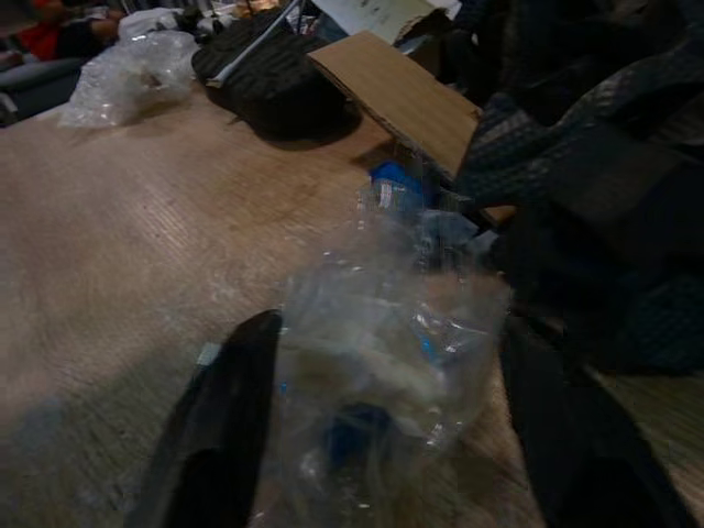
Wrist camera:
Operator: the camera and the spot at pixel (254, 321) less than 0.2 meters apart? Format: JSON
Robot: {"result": true}
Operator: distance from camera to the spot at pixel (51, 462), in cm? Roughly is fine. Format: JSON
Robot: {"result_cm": 16}
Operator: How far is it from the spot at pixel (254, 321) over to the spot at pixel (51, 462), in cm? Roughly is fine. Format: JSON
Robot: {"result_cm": 12}
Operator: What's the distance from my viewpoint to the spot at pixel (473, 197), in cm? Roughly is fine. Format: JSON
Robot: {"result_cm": 14}
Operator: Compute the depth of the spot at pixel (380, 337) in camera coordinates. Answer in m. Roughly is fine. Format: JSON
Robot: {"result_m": 0.12}
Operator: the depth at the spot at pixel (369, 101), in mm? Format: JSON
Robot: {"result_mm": 216}
